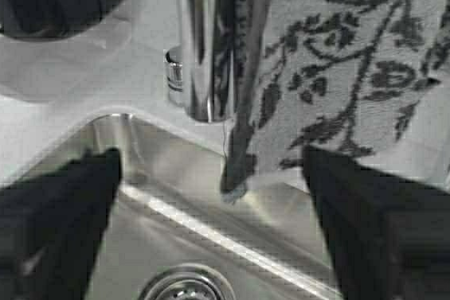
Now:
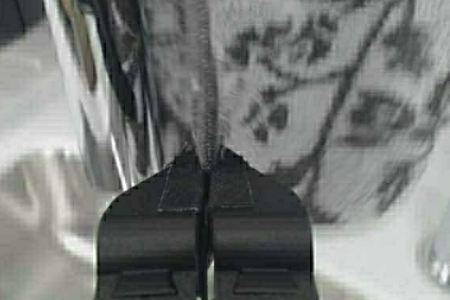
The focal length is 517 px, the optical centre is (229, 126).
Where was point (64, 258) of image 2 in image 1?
[122, 205]
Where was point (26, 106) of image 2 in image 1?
[94, 78]
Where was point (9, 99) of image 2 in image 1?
[80, 72]
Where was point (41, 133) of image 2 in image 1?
[109, 100]
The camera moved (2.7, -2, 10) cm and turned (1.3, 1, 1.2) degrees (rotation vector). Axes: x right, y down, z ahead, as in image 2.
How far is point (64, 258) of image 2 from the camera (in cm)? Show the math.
In image 1: (122, 205)
Lens distortion: small
With the camera's turn undone = (122, 205) rotated by (-1.3, -1, -1.2) degrees = (114, 220)
Shift in x = 114 − 64 = 50 px
Pixels from centre = 114 − 229 = -115 px
Depth = (focal length × move right − pixels from centre × move ahead) ÷ shift = (517 × 2.7 − (-115) × 10) ÷ 50 = (1395.9 − (-1150)) ÷ 50 = 2545.9 ÷ 50 = 50.9 cm
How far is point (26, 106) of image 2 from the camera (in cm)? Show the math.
In image 1: (94, 78)
Lens distortion: small
With the camera's turn undone = (94, 78) rotated by (-1.3, -1, -1.2) degrees = (84, 93)
Shift in x = 84 − 26 = 58 px
Pixels from centre = 84 − 229 = -145 px
Depth = (focal length × move right − pixels from centre × move ahead) ÷ shift = (517 × 2.7 − (-145) × 10) ÷ 58 = (1395.9 − (-1450)) ÷ 58 = 2845.9 ÷ 58 = 49.1 cm
